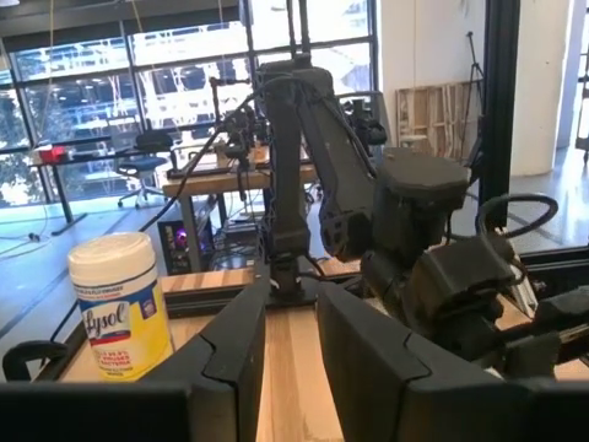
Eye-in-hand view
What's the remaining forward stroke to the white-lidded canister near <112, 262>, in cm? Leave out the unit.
32.7
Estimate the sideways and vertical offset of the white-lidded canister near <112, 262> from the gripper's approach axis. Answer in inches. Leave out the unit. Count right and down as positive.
-7.2, 5.7
